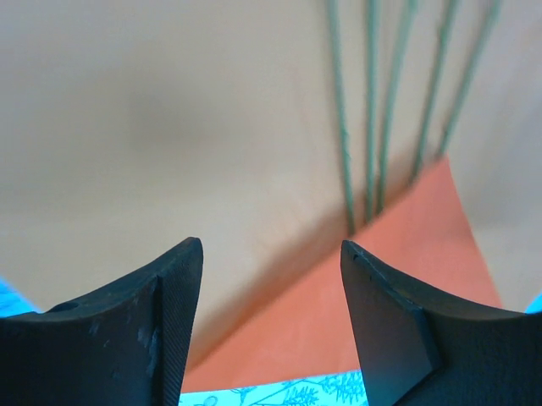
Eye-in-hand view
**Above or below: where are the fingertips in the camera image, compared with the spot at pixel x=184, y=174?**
Below.

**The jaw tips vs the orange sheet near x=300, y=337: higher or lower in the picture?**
Higher.

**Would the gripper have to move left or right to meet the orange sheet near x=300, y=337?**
Right.

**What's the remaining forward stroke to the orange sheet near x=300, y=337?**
0.7 cm.

